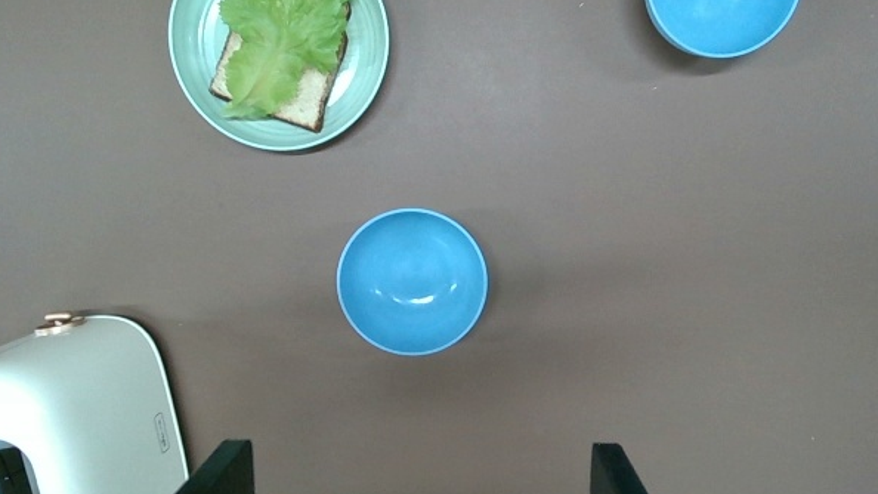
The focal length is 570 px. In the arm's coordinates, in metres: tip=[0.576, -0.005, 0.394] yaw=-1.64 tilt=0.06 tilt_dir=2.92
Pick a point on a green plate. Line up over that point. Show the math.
Green plate: pixel (362, 59)
Spot straight below the gripper: (454, 244)
Error right in the picture ≈ -0.082 m
Error up in the picture ≈ 0.173 m
Picture right, in the arm's axes = (cos(yaw), sin(yaw)) = (cos(-1.64), sin(-1.64)) = (-0.069, -0.998)
Picture up, in the arm's axes = (-sin(yaw), cos(yaw)) = (0.998, -0.069)
Move = error right × picture right + error up × picture up = -0.082 × (-0.069, -0.998) + 0.173 × (0.998, -0.069) = (0.178, 0.070) m
Target = tip + move = (0.576, -0.005) + (0.178, 0.070) = (0.754, 0.065) m
Distance to move = √(0.178² + 0.070²) = 0.191 m
Lined up before the move (within 0.02 m)? 0.191 ≥ 0.02, so no
